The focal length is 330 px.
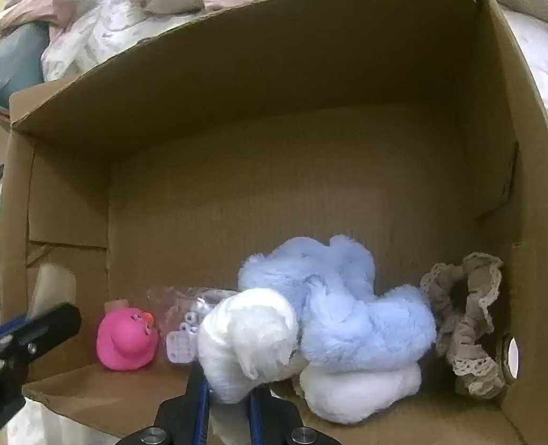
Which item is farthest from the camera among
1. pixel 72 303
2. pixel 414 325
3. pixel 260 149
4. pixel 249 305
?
pixel 260 149

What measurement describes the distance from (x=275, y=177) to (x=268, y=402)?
152 mm

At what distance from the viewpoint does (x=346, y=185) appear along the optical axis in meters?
0.200

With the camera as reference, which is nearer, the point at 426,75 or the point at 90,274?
the point at 426,75

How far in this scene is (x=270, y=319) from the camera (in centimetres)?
9.2

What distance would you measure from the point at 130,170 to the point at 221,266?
12.0cm

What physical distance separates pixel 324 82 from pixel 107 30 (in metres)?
0.770

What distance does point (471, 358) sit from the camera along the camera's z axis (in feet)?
0.388

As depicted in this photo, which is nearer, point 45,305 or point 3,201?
point 45,305

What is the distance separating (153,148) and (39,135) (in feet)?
0.305

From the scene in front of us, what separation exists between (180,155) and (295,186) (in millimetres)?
93

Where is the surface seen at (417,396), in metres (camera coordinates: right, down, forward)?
(0.080, 0.086, 0.143)

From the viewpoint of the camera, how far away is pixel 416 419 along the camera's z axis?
4.67 inches

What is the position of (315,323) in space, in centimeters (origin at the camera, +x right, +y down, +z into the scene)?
(1.8, 4.1, 13.0)

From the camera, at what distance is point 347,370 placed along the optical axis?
0.123 meters

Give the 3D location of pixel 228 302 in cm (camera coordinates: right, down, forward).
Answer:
(-1.5, 2.6, 10.3)

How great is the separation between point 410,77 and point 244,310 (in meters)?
0.160

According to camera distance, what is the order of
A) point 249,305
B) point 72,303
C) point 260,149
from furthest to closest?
point 260,149 > point 72,303 > point 249,305

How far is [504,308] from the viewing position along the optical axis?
0.409 ft

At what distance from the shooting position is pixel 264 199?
214mm

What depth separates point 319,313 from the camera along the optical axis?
132 mm

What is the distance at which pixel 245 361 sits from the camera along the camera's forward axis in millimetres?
89
